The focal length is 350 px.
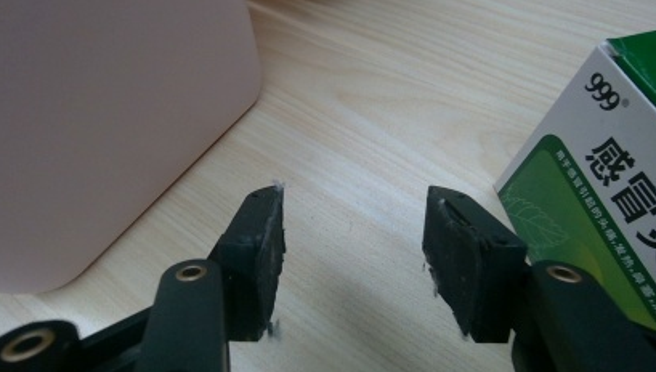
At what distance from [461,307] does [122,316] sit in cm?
12.8

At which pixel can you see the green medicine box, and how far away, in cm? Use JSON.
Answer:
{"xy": [600, 196], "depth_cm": 10.0}

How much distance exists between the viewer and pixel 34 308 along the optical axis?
0.456ft

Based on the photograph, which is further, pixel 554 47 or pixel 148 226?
pixel 554 47

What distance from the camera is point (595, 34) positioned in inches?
8.16

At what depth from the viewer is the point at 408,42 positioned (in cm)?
21.0

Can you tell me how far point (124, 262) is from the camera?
148 millimetres

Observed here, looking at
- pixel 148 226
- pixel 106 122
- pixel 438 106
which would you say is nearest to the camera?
pixel 106 122

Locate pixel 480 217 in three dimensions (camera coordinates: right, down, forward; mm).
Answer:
(34, 7, 79)

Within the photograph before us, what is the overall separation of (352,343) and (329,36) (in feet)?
0.57

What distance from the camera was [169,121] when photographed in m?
0.15

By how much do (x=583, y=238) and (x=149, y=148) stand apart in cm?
16.0

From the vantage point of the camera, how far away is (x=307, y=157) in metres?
0.17

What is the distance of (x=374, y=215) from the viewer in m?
0.15

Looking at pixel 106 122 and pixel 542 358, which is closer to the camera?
pixel 542 358

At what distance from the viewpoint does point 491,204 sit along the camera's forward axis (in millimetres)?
155

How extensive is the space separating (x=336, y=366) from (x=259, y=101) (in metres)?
0.14

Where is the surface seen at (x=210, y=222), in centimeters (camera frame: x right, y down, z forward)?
(-5.3, 1.6, 15.6)
